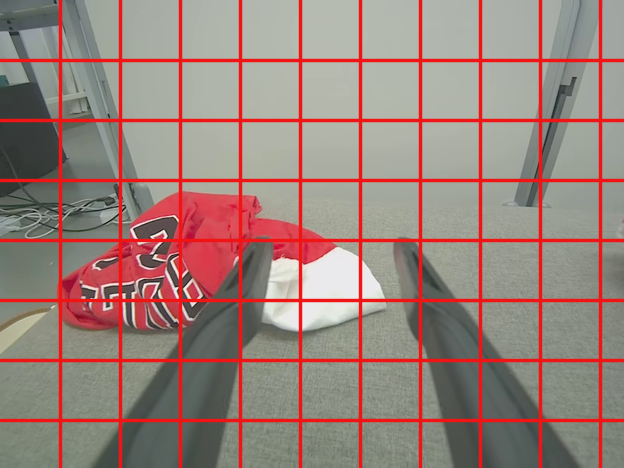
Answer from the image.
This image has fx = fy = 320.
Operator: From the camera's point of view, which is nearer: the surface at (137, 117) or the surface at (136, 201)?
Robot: the surface at (137, 117)
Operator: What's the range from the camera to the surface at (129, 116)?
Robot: about 81.2 cm
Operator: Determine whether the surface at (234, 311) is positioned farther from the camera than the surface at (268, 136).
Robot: no
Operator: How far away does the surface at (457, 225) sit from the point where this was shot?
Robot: about 35.7 cm
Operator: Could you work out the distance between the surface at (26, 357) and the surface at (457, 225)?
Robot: about 42.2 cm
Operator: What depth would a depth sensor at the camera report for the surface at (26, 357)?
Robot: about 26.6 cm
